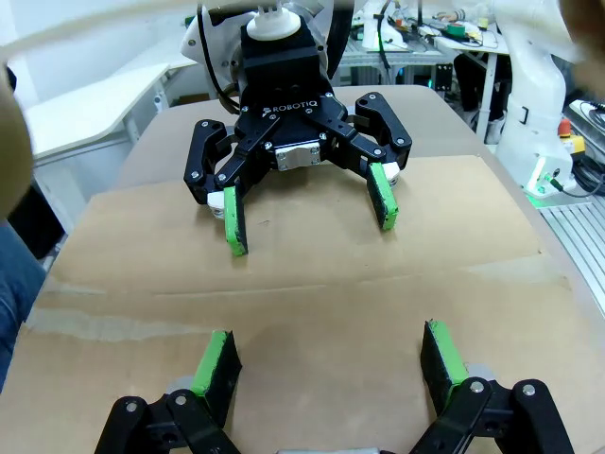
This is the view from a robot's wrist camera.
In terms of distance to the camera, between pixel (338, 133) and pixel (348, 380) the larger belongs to pixel (338, 133).
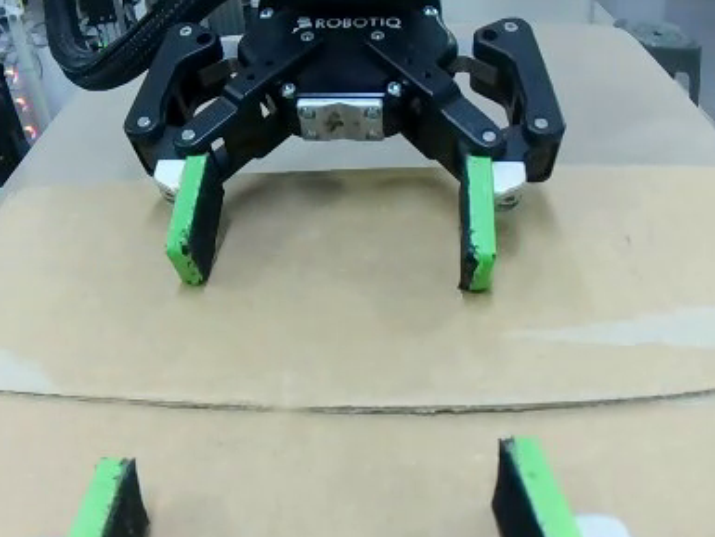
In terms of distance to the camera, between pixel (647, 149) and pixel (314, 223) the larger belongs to pixel (647, 149).
